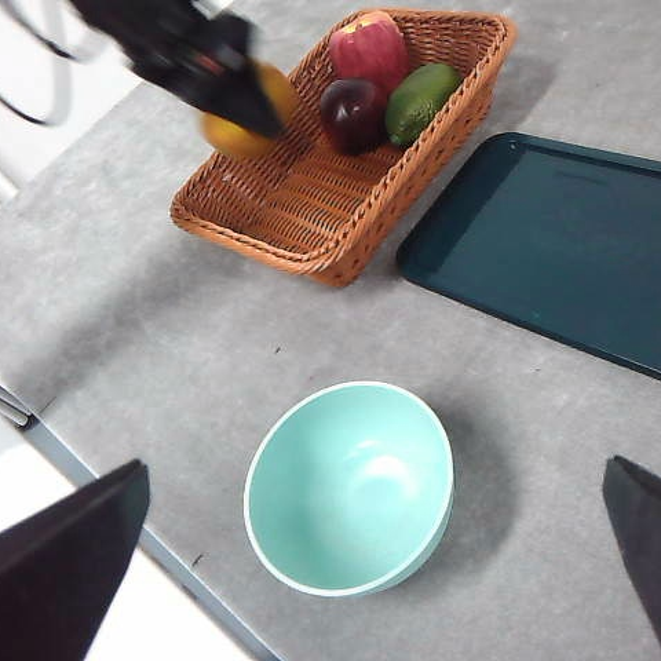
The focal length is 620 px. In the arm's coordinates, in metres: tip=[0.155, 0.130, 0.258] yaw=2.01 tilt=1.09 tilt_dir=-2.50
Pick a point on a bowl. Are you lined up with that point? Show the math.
Bowl: pixel (347, 490)
Spot straight below the gripper: below the image
Gap right in the image ≈ -0.104 m
Gap up in the image ≈ 0.110 m
Image right, in the arm's axes = (cos(yaw), sin(yaw)) = (cos(2.01), sin(2.01)) = (-0.425, 0.905)
Image up, in the arm's axes = (-sin(yaw), cos(yaw)) = (-0.905, -0.425)
Move = gap right × image right + gap up × image up = -0.104 × (-0.425, 0.905) + 0.110 × (-0.905, -0.425) = (-0.055, -0.141) m
Goal = tip + move = (0.155, 0.130) + (-0.055, -0.141) = (0.100, -0.011) m
Distance to move = √((-0.055)² + (-0.141)²) = 0.151 m
Lined up (within 0.02 m)? 0.151 ≥ 0.02, so no
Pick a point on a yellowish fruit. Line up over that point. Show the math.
Yellowish fruit: pixel (237, 137)
Spot straight below the gripper: below the image
Gap right in the image ≈ -0.154 m
Gap up in the image ≈ 0.347 m
Image right, in the arm's axes = (cos(yaw), sin(yaw)) = (cos(2.01), sin(2.01)) = (-0.425, 0.905)
Image up, in the arm's axes = (-sin(yaw), cos(yaw)) = (-0.905, -0.425)
Move = gap right × image right + gap up × image up = -0.154 × (-0.425, 0.905) + 0.347 × (-0.905, -0.425) = (-0.249, -0.287) m
Goal = tip + move = (0.155, 0.130) + (-0.249, -0.287) = (-0.094, -0.157) m
Distance to move = √((-0.249)² + (-0.287)²) = 0.380 m
Lined up before the move (within 0.02 m)? 0.380 ≥ 0.02, so no
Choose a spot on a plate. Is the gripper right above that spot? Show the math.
Plate: pixel (613, 260)
Spot straight below the gripper: below the image
Gap right in the image ≈ 0.084 m
Gap up in the image ≈ 0.247 m
Image right, in the arm's axes = (cos(yaw), sin(yaw)) = (cos(2.01), sin(2.01)) = (-0.425, 0.905)
Image up, in the arm's axes = (-sin(yaw), cos(yaw)) = (-0.905, -0.425)
Move = gap right × image right + gap up × image up = 0.084 × (-0.425, 0.905) + 0.247 × (-0.905, -0.425) = (-0.259, -0.029) m
Goal = tip + move = (0.155, 0.130) + (-0.259, -0.029) = (-0.104, 0.101) m
Distance to move = √((-0.259)² + (-0.029)²) = 0.261 m
Lined up (within 0.02 m)? 0.261 ≥ 0.02, so no
